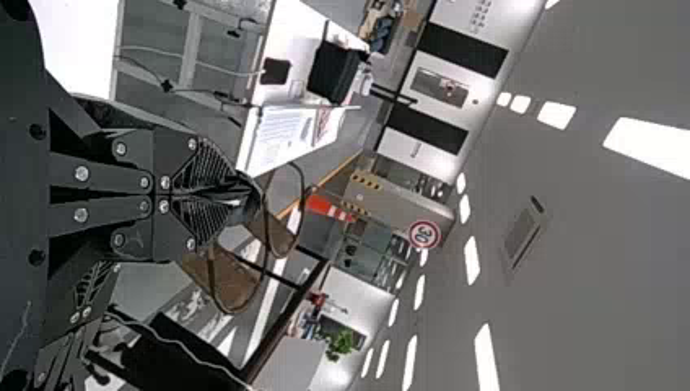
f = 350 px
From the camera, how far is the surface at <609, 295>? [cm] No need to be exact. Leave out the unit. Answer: 232
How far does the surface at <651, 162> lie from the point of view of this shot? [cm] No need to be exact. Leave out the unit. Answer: 245
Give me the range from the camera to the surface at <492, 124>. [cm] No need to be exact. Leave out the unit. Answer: 801
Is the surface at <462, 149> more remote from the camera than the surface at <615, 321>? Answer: Yes
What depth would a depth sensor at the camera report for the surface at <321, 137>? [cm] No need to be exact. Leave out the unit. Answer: 189
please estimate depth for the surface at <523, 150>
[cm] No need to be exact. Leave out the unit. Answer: 521
